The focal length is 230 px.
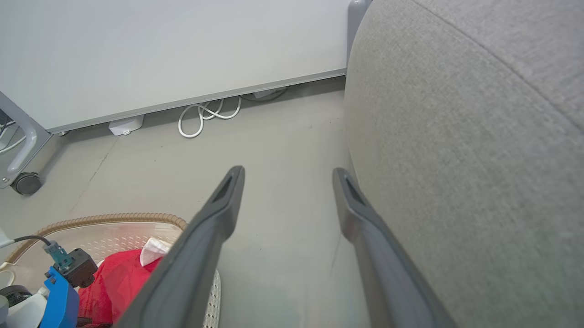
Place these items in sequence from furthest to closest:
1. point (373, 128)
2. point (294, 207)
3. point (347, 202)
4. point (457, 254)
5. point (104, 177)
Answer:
point (104, 177) > point (294, 207) > point (373, 128) > point (457, 254) > point (347, 202)

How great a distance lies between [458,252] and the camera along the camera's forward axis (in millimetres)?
115

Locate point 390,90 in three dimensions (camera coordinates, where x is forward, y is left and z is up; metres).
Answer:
(0.192, -0.086, 0.062)

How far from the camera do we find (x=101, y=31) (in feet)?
1.566

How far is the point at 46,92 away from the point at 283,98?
64.8 cm

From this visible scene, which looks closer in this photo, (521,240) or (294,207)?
(521,240)

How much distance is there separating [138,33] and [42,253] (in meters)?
0.465

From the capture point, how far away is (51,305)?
0.707 ft

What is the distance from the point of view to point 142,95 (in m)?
0.608

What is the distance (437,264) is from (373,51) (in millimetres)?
203

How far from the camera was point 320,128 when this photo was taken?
59.2 centimetres

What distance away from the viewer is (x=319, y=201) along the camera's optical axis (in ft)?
1.498

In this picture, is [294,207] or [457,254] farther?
[294,207]

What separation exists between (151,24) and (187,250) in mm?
600

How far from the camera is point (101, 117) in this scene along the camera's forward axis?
25.41 inches

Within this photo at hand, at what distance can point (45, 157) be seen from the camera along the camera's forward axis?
0.692 metres

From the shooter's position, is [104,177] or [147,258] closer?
[147,258]

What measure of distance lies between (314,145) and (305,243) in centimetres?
24.5

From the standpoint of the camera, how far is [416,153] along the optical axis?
0.154m

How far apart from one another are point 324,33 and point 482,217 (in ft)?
1.806

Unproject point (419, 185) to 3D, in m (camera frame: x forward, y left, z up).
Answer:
(0.150, -0.088, -0.016)

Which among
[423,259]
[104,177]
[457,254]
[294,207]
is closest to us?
[457,254]

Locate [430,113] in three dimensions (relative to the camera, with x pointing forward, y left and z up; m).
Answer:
(0.143, -0.090, 0.032)
